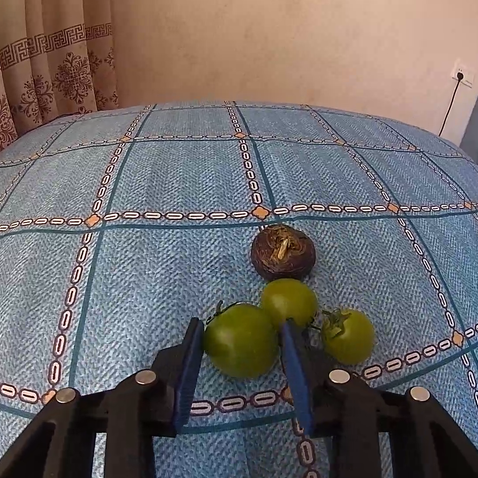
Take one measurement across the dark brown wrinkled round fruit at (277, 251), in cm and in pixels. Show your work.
Real size: about 3.8 cm
Opposite edges: (250, 253), (315, 250)
Size in the image = sqrt((315 - 250)^2 + (253 - 250)^2) = 65 px
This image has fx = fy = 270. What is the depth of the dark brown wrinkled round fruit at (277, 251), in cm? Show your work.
Distance = focal length * real size / size in the image = 270 * 3.8 / 65 = 15.8 cm
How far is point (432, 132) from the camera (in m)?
1.01
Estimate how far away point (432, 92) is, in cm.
85.3
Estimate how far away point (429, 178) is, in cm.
25.9
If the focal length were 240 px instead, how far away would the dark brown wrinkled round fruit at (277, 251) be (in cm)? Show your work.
Distance = focal length * real size / size in the image = 240 * 3.8 / 65 = 14.0 cm
